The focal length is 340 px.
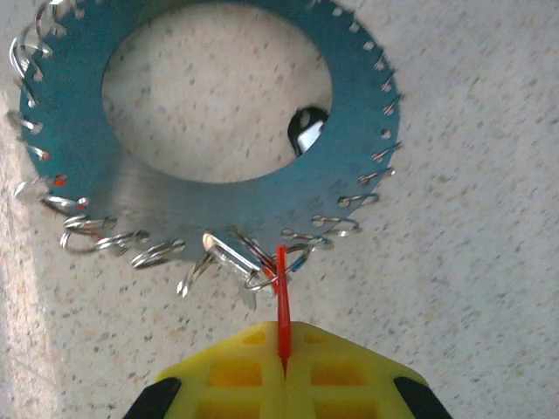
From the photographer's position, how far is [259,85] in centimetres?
16.3

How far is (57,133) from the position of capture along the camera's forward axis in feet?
0.453

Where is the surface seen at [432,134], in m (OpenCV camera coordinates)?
(0.082, -0.042, 0.183)

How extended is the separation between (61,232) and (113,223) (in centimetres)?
2.3

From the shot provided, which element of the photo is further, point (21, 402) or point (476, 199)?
point (476, 199)

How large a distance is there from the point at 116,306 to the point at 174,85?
3.99 inches

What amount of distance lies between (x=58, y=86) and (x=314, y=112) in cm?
11.1

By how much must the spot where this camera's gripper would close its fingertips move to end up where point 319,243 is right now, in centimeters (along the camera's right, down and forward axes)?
(1.7, -2.0, 7.1)

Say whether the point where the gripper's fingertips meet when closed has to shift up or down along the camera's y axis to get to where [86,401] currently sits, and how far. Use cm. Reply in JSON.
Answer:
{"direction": "down", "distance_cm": 4.6}

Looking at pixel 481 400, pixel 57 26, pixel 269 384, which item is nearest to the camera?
pixel 269 384

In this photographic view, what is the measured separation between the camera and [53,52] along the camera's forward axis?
139 mm

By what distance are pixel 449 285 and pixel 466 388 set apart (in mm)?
59

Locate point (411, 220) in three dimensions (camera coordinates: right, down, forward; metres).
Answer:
(0.069, 0.004, 0.179)

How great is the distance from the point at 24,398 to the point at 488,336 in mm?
227

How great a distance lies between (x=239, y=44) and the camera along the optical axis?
0.528 ft

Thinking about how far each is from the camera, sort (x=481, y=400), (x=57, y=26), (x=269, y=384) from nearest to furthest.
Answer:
(x=269, y=384) < (x=57, y=26) < (x=481, y=400)

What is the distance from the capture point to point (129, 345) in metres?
0.149

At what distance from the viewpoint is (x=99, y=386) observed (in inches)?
5.75

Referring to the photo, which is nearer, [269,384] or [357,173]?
[269,384]

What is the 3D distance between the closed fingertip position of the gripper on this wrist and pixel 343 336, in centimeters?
8.7

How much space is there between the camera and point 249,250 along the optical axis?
0.487ft

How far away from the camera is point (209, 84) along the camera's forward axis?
0.517 ft

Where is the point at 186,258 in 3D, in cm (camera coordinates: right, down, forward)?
(-4.2, 2.0, 15.2)

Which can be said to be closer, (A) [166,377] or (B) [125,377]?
(A) [166,377]

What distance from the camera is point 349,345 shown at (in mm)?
75

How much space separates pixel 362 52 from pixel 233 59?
0.064 metres

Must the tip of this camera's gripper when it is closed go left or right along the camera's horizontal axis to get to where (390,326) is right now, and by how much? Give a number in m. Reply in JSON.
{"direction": "right", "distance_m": 0.055}
